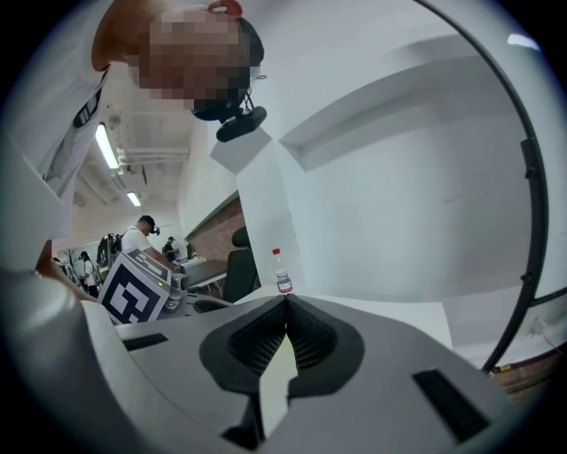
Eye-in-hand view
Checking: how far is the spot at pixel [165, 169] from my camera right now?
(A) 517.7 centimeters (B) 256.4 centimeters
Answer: B
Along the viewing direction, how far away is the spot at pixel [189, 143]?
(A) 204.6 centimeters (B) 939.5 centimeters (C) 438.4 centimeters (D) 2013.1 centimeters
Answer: A
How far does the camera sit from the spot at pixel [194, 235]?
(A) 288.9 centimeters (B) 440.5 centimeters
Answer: A
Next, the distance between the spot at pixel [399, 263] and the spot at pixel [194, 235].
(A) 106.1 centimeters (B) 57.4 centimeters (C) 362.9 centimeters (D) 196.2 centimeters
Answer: C
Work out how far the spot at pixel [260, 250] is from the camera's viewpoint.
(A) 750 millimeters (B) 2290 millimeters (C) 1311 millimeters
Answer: A
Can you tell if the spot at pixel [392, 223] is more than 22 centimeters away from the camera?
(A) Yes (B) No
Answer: A
